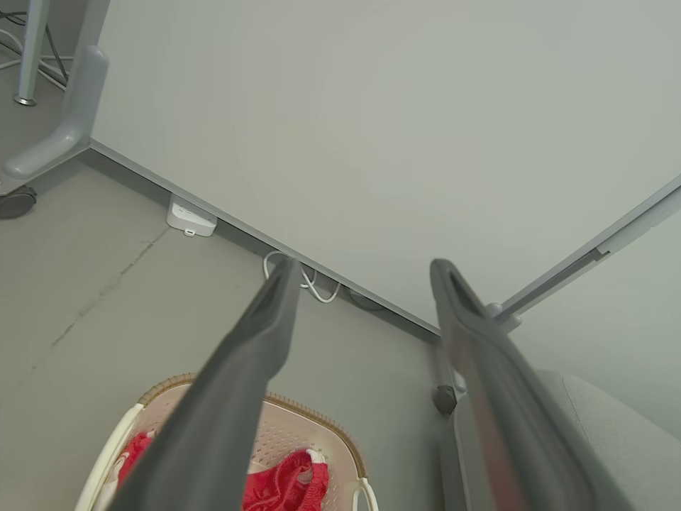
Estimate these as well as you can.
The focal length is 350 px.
depth of the point at 60,324 (cm): 52
farthest of the point at 401,113 and the point at 175,170: point at 175,170
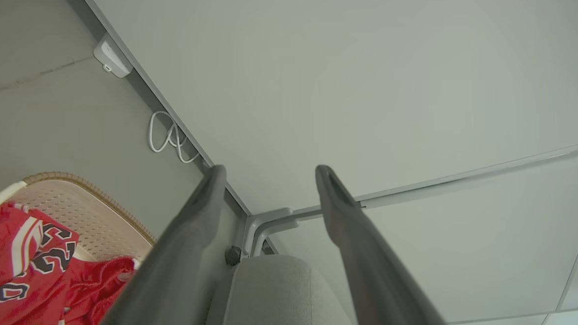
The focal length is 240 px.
depth of the point at 147,31 (cm): 56
farthest of the point at 305,283 and the point at 514,190: point at 514,190
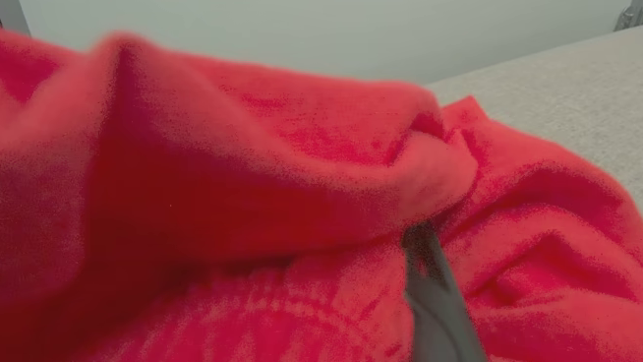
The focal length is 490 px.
depth of the point at 492,58 (cm): 78
farthest of the point at 392,68 and the point at 142,18: point at 392,68
